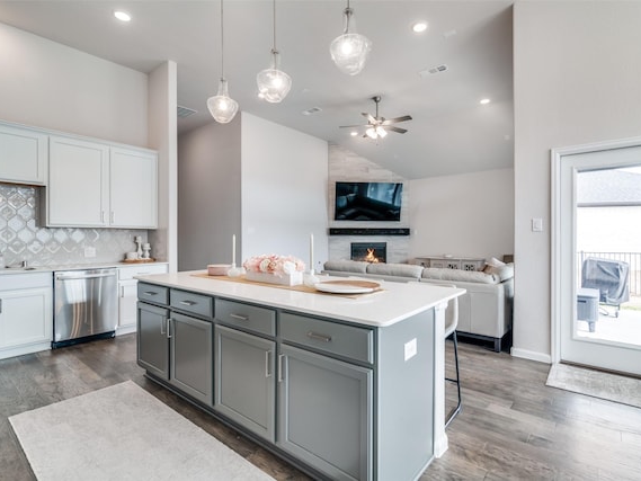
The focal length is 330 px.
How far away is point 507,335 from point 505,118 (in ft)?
13.1

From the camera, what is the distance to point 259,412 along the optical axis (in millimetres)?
1871

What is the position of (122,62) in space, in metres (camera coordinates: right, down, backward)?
(-2.69, -2.42, -4.55)

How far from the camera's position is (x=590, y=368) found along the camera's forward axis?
9.73 feet

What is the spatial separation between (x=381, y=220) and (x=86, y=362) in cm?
650

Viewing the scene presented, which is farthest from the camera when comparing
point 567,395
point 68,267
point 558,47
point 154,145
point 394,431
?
point 154,145

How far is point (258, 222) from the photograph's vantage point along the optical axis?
21.3ft

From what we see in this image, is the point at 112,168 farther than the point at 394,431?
Yes

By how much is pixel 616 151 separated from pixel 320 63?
349cm

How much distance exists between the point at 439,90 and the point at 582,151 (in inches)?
108

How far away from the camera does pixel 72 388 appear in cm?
275

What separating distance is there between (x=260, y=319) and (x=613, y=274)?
10.8ft

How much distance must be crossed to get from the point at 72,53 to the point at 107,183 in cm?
169

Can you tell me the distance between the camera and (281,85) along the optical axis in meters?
2.63

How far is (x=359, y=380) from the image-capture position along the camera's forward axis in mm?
1412

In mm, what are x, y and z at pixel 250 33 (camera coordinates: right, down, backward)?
(-804, -2409, -3838)

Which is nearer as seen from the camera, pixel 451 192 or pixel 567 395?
pixel 567 395

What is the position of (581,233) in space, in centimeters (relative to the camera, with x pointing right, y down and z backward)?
(255, -7, -311)

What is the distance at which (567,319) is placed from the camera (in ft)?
10.3

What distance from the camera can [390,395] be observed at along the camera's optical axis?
1444mm

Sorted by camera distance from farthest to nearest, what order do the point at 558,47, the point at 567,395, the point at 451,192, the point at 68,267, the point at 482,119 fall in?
the point at 451,192 > the point at 482,119 > the point at 68,267 > the point at 558,47 > the point at 567,395

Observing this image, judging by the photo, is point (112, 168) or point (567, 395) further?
point (112, 168)

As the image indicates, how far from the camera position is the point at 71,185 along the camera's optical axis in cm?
401
